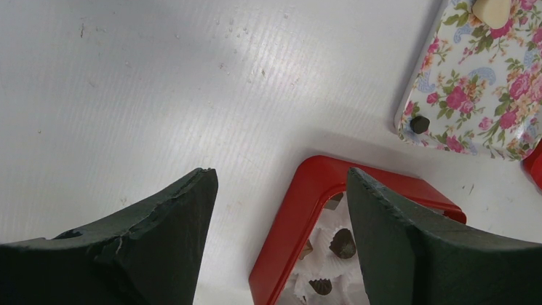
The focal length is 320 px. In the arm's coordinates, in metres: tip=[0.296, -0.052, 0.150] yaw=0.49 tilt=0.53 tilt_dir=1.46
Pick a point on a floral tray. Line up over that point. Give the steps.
Floral tray: pixel (490, 92)
Going straight down, the gripper lands at: (231, 90)
Error right in the picture ≈ 0.278 m
Error up in the picture ≈ -0.026 m
Picture right, in the arm's axes = (cos(yaw), sin(yaw)) = (cos(0.49), sin(0.49)) = (0.882, 0.471)
Picture up, in the arm's axes = (-sin(yaw), cos(yaw)) = (-0.471, 0.882)
Move = error right × picture right + error up × picture up = 0.278 × (0.882, 0.471) + (-0.026) × (-0.471, 0.882) = (0.257, 0.108) m
Target = tip + move = (0.296, -0.052) + (0.257, 0.108) = (0.553, 0.056) m
Distance to move = √(0.257² + 0.108²) = 0.279 m
Already lined up (within 0.02 m)? 0.279 ≥ 0.02, so no
